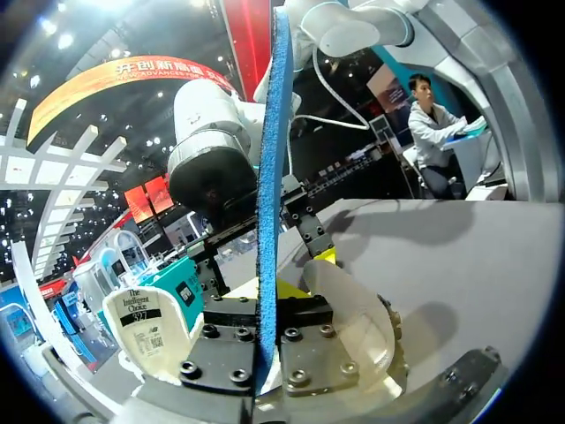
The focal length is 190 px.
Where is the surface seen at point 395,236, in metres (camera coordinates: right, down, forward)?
(0.221, 0.046, 0.295)

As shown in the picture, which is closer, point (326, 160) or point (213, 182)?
point (213, 182)

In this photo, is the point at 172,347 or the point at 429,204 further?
the point at 429,204

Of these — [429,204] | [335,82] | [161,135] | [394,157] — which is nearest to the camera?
[429,204]

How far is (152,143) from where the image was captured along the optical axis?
15.914 ft

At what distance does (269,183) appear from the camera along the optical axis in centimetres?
7.2

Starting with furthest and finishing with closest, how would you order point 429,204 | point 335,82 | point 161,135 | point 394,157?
point 161,135 > point 335,82 > point 394,157 > point 429,204

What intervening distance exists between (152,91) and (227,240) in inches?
210.23

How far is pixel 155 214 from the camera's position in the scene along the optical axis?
5.491 metres

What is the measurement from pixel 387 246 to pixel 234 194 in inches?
10.73

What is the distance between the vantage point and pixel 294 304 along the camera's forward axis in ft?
0.270

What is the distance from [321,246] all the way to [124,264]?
19.617ft

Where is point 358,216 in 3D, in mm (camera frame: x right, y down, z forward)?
(244, 16, 516)

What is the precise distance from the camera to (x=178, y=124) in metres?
0.207

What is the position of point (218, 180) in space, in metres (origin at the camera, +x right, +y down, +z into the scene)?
(-0.045, -0.024, 0.138)

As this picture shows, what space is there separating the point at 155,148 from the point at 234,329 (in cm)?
687.0

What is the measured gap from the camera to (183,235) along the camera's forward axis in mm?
5716

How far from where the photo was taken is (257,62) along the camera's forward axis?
323.0cm

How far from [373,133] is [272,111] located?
2.347 metres

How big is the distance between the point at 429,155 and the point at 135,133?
6388 mm

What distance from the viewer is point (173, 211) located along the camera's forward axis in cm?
578.4

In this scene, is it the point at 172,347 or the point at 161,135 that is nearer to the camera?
the point at 172,347

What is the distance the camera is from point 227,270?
0.754m
